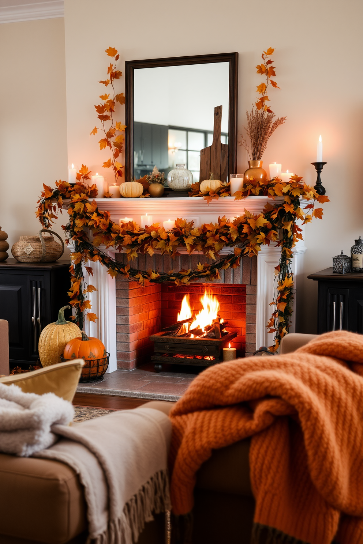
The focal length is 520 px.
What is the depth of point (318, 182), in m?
3.406
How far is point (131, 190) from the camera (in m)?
3.582
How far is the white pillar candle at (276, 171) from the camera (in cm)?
331.4
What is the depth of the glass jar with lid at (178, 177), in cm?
356.8
